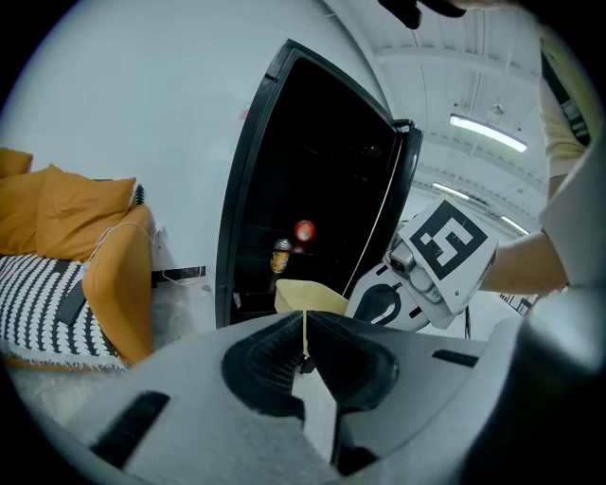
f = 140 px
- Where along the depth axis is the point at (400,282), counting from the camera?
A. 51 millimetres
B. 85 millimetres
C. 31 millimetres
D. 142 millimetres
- D
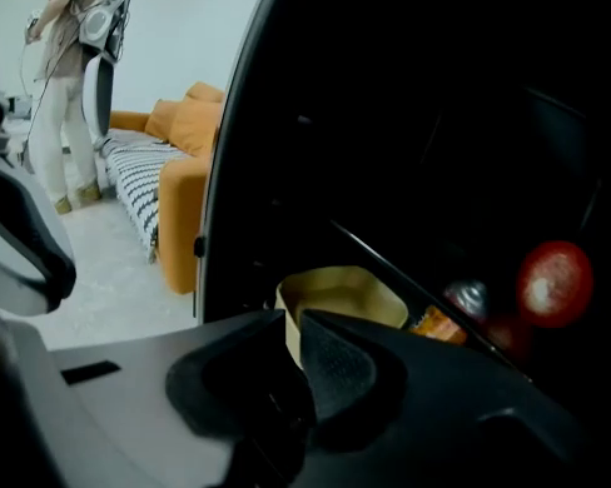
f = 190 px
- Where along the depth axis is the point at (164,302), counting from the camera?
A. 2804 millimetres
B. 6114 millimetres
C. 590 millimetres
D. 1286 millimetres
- C
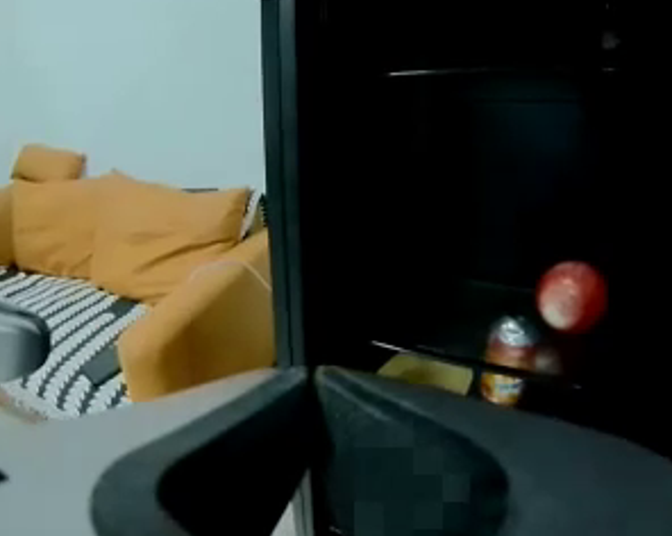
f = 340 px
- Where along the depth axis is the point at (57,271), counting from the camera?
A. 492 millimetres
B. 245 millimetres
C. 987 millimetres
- C
